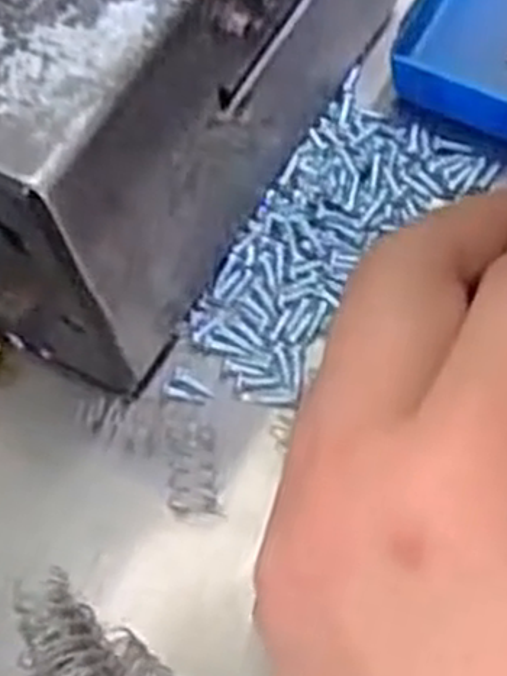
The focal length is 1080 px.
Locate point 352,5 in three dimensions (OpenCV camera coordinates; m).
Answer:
(0.022, -0.074, 0.251)

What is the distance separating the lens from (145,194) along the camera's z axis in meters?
0.20

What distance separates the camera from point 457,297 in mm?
174

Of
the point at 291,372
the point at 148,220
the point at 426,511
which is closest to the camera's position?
the point at 426,511

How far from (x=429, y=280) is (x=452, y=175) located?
0.08 meters

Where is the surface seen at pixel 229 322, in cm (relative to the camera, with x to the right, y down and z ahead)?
(-0.5, -0.3, 24.0)

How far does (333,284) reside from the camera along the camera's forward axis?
0.24 meters

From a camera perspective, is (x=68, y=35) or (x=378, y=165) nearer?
(x=68, y=35)

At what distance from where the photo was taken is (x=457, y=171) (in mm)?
251

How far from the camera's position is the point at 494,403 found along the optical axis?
0.467ft

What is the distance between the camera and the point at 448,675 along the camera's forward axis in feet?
0.46

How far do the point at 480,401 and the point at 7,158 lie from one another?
0.265ft

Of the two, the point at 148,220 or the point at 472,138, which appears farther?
the point at 472,138

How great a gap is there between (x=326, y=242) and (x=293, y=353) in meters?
0.03

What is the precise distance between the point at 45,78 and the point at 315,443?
0.07 metres

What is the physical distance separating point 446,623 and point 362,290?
0.06 metres

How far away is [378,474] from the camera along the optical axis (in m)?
0.14

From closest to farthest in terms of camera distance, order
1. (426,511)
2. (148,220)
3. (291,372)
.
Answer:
(426,511), (148,220), (291,372)

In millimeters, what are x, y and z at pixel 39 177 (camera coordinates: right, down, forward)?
(-32, -24, 169)

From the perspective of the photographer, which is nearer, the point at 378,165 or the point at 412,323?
the point at 412,323

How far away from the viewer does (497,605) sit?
136 millimetres

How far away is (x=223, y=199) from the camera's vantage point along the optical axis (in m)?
0.23
